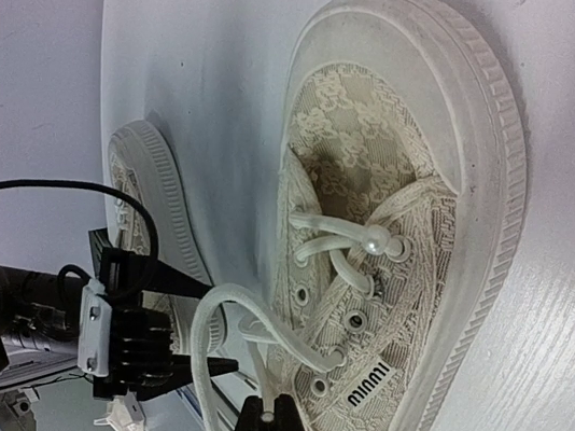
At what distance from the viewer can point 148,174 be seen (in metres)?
0.33

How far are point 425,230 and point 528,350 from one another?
0.265 ft

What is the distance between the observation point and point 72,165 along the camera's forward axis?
1.929 feet

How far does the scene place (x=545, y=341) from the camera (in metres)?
0.12

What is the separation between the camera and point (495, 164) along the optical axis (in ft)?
0.34

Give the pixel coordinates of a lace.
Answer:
[256, 334]

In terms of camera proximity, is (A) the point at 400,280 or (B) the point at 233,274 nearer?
(A) the point at 400,280

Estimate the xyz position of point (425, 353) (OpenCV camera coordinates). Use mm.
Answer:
(50, 50, 121)

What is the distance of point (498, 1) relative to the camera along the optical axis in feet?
0.37

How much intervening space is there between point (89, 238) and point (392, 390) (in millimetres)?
695

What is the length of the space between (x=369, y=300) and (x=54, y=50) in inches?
24.82

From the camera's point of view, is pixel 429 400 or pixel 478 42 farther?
pixel 429 400

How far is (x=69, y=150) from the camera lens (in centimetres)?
57.5

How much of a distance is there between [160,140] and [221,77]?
12.0cm

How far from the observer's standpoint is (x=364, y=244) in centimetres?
11.7

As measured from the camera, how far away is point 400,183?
131 mm

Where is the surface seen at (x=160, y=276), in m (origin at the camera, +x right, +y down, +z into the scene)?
(-0.081, 0.039, 0.227)
